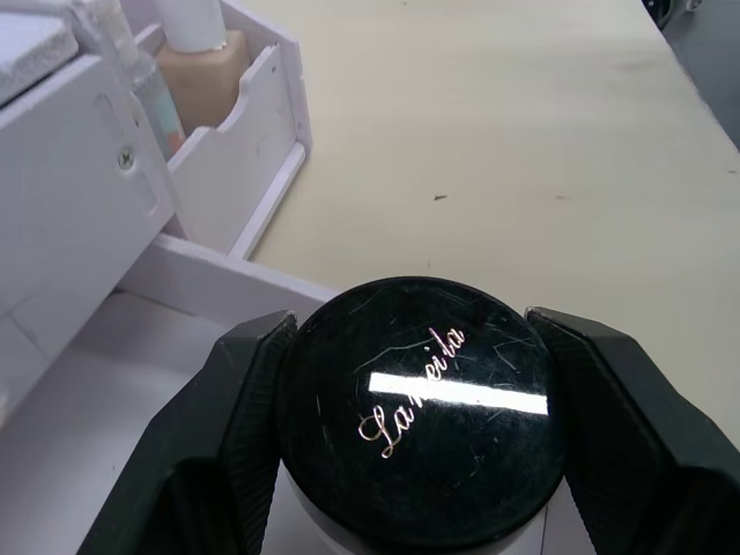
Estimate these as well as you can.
Going by depth from the camera, is the compact located at <423, 406> the nearer one relative to the surface at <89, 97>?
A: Yes
B: No
Answer: A: Yes
I'm wondering how far the compact located at <423, 406> is from the surface at <480, 380>. In inches, please.
Answer: 0.4 inches.
Depth of the surface at <96, 175> from the viewer?
A: 7.3 inches
B: 4.1 inches
Answer: B: 4.1 inches
What distance separates the surface at <480, 380> from the camera?
A: 2.0 inches
B: 2.9 inches
Answer: B: 2.9 inches
